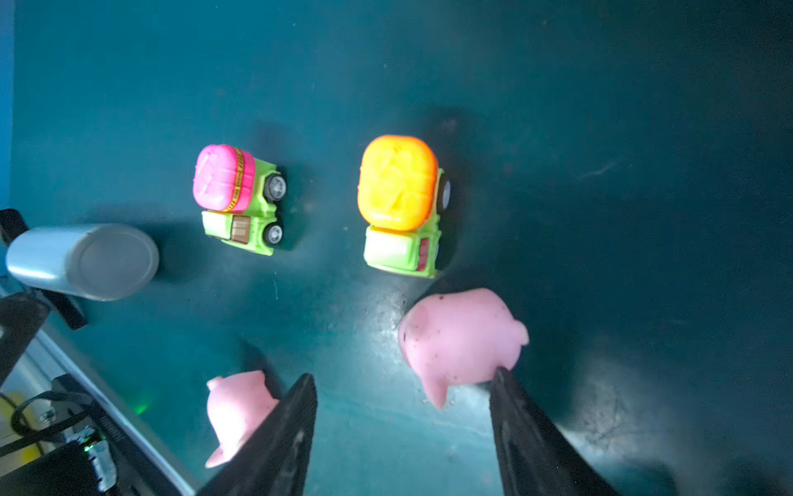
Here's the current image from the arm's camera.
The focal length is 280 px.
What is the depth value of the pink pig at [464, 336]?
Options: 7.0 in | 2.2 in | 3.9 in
3.9 in

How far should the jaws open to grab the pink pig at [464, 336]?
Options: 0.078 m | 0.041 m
0.041 m

